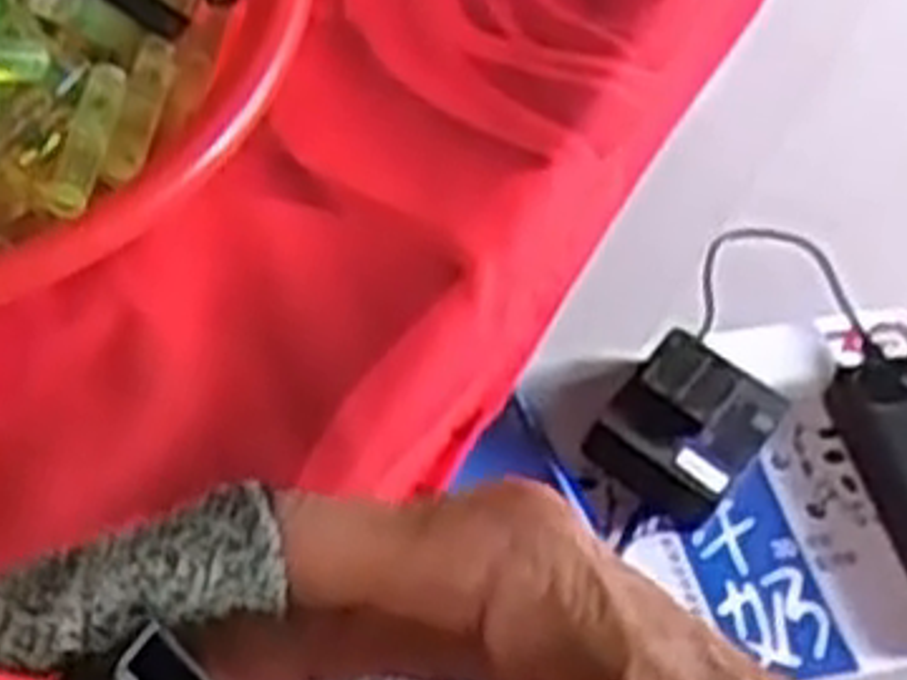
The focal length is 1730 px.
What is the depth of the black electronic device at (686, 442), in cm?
84.1
